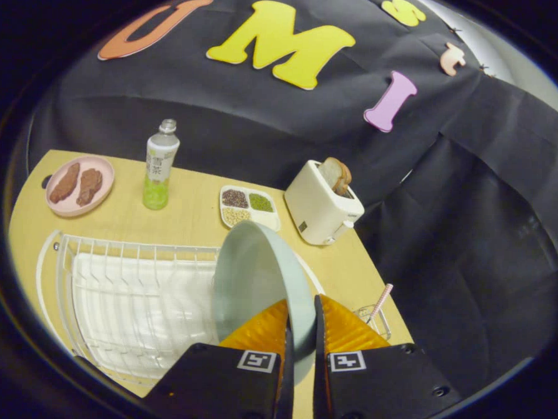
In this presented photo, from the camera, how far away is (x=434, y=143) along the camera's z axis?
0.723 m

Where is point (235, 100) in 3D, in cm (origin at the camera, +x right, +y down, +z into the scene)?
(-13.3, -34.7, 47.3)

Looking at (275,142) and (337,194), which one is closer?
(337,194)

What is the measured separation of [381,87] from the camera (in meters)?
0.500

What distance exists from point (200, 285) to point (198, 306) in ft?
0.153

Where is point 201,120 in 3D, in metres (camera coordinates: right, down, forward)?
(-0.229, -0.289, 0.488)

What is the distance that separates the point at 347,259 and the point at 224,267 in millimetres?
430

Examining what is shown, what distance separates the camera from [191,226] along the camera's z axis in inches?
16.48

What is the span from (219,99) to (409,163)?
85.8 cm

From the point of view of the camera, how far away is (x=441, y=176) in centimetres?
70.2

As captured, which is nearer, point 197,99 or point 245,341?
point 245,341

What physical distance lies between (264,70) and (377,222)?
96.6cm

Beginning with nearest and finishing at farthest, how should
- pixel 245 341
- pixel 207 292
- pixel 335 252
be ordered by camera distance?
pixel 245 341
pixel 207 292
pixel 335 252

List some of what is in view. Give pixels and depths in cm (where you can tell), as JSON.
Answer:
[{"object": "clear bottle", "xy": [159, 164]}, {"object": "white divided dish", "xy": [249, 207], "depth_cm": 54.0}, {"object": "white wire dish rack", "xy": [132, 301]}, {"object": "pink plate", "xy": [80, 185]}, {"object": "wooden bench", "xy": [189, 214], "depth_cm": 44.1}, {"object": "pale grey-green plate", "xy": [251, 274]}]

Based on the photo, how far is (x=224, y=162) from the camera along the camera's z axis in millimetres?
623

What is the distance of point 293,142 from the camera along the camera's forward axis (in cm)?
62.8

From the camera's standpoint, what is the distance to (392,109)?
57.0cm

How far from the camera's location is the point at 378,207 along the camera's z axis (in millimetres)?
992
